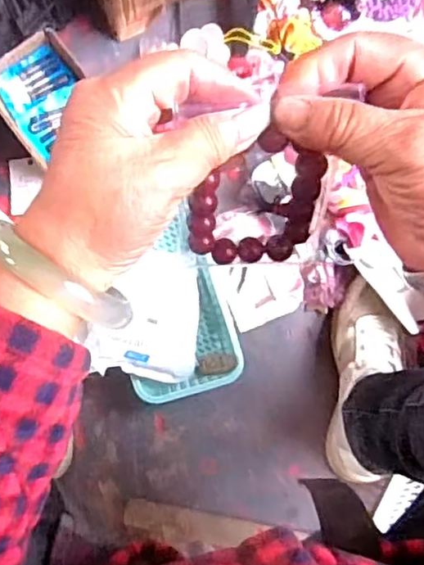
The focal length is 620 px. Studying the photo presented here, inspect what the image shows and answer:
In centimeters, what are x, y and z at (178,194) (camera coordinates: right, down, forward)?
(-1.4, -3.5, 24.2)

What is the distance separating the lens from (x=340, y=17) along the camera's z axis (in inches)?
30.47

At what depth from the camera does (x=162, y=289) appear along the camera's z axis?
69.0cm

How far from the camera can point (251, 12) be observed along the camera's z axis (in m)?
0.77

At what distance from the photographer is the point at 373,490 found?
764 millimetres

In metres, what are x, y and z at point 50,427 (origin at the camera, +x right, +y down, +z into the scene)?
(-0.070, 0.062, 0.255)

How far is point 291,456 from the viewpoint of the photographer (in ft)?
2.51

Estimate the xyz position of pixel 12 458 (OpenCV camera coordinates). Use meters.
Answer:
(-0.082, 0.072, 0.244)

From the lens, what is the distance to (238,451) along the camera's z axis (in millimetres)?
764

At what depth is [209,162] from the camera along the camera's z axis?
250mm

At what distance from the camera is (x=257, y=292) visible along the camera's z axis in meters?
0.73

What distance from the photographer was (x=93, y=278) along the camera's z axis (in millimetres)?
249
